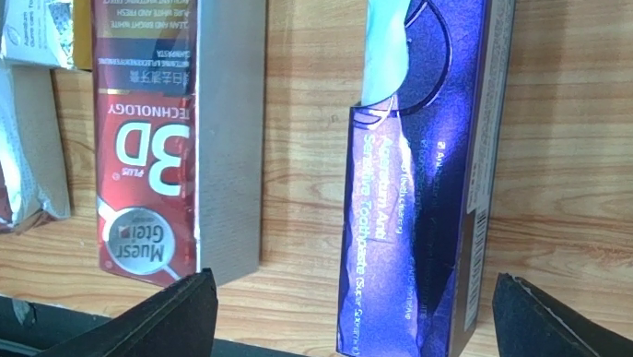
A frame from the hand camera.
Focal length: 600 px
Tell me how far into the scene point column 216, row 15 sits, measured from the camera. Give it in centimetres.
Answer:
Approximately 22.5 centimetres.
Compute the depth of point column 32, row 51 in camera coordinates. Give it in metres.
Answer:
It's about 0.255 metres away.
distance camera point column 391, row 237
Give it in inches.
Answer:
About 7.1 inches from the camera.
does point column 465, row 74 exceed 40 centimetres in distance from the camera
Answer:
no
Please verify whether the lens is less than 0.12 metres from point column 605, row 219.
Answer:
no
